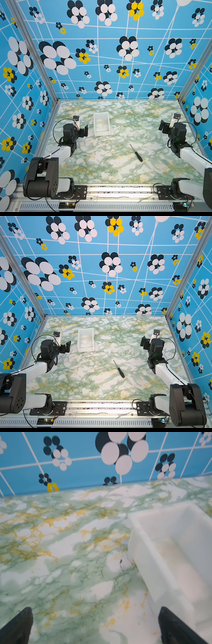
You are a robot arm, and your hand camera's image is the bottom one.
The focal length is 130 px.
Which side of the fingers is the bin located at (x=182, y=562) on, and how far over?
Right 169 mm.
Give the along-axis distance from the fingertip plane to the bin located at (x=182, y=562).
137 mm.
